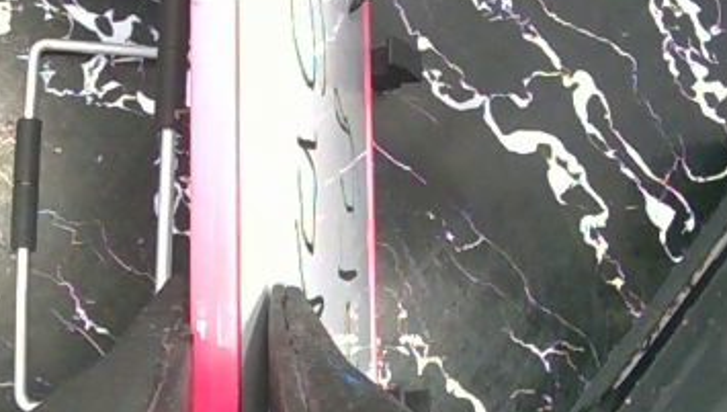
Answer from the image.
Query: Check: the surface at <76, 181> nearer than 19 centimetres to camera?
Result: no
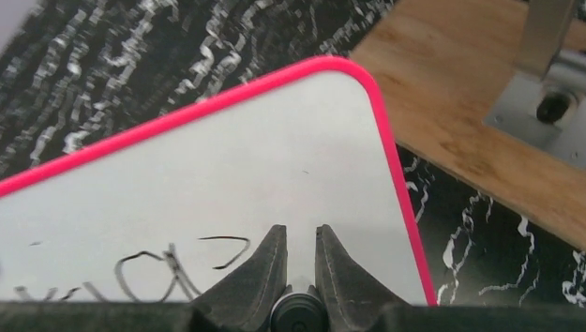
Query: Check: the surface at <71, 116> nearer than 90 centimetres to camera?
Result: yes
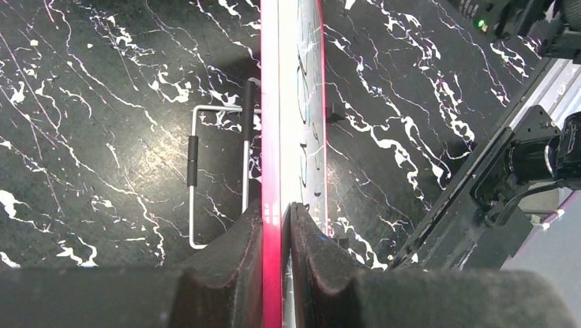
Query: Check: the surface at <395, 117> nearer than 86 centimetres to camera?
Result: yes
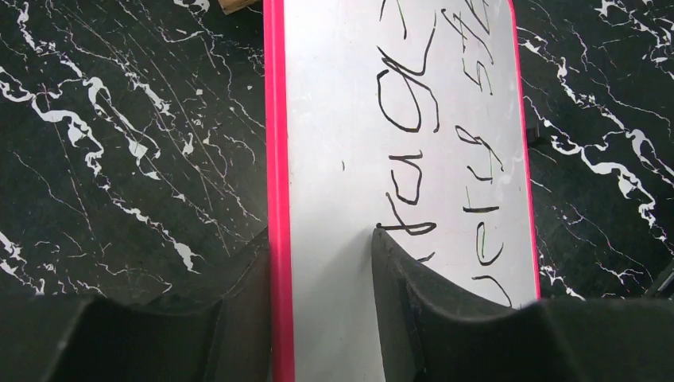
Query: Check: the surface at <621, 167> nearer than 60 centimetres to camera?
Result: yes
